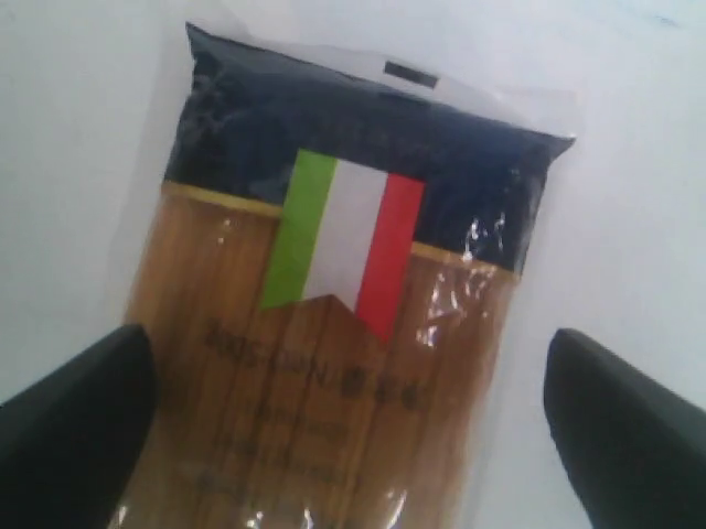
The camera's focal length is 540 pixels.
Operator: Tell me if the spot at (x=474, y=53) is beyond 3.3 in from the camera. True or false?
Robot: true
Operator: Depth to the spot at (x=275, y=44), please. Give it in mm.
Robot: 154 mm
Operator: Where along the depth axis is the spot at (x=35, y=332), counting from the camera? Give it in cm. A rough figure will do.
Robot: 15 cm
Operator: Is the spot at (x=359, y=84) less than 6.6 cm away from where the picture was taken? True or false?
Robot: false
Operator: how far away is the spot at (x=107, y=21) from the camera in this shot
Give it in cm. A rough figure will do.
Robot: 16 cm
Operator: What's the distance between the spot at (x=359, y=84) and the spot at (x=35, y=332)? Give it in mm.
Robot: 112 mm
